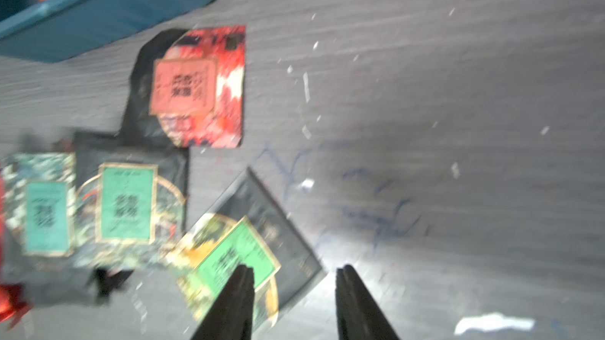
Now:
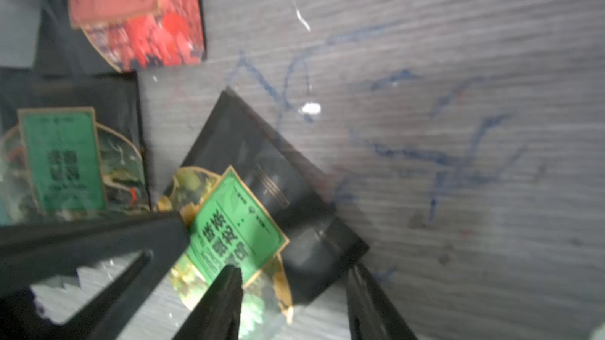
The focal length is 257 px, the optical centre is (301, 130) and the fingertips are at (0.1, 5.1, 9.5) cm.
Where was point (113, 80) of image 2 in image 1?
[172, 150]
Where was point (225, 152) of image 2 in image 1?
[241, 207]
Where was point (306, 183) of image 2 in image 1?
[296, 231]
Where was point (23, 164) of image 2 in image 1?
[94, 203]
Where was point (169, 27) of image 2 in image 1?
[220, 124]
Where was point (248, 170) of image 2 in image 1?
[257, 220]
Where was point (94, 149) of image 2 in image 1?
[150, 196]
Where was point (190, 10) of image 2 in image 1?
[235, 116]
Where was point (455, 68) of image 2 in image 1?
[386, 171]
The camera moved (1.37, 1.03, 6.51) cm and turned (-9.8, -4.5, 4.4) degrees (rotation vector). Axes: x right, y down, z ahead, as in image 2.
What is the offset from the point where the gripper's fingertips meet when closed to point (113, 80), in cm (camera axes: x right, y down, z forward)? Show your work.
Match in image 1: (172, 150)
Lens distortion: small
With the camera's turn undone = (172, 150) rotated by (9.8, 4.5, -4.4) degrees = (197, 115)
Parallax in x = 197 - 113 = 84 px
Pixels from centre = 197 - 301 = -104 px
Depth = (focal length × move right - pixels from centre × move ahead) / parallax = (257 × 1.37 - (-104) × 6.51) / 84 = (352.09 - (-677.04)) / 84 = 1029.13 / 84 = 12.3 cm
Right of the camera ≈ -9.0 cm
Down from the camera ≈ -2.2 cm
Offset = (right, down, depth) - fingertips = (-9.0, -2.2, 12.3) - (0.1, 5.1, 9.5) = (-9.1, -7.3, 2.8) cm
If I closed now, would that point be between the fingertips? no
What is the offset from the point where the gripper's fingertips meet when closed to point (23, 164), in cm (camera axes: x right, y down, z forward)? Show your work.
Match in image 1: (94, 203)
Lens distortion: small
With the camera's turn undone = (94, 203) rotated by (9.8, 4.5, -4.4) degrees = (136, 168)
Parallax in x = 136 - 23 = 113 px
Pixels from centre = 136 - 301 = -165 px
Depth = (focal length × move right - pixels from centre × move ahead) / parallax = (257 × 1.37 - (-165) × 6.51) / 113 = (352.09 - (-1074.15)) / 113 = 1426.24 / 113 = 12.6 cm
Right of the camera = (x - centre x) × depth / focal length = (23 - 301) × 12.6 / 257 = -13.6 cm
Down from the camera = (y - centre y) × depth / focal length = (164 - 130) × 12.6 / 257 = 1.7 cm
Offset = (right, down, depth) - fingertips = (-13.6, 1.7, 12.6) - (0.1, 5.1, 9.5) = (-13.7, -3.4, 3.1) cm
If I closed now, would that point be between the fingertips? no
